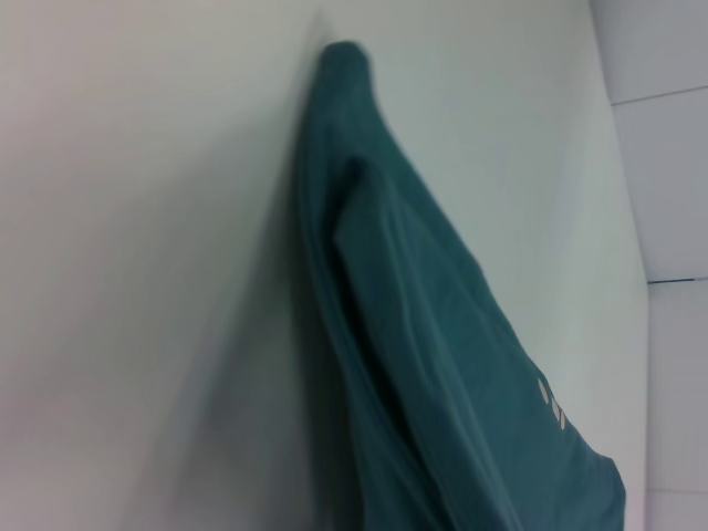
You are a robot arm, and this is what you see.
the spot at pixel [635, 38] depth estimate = 87.0 cm
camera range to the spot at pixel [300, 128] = 25.2 cm
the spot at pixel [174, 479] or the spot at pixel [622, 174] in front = The spot at pixel [174, 479]
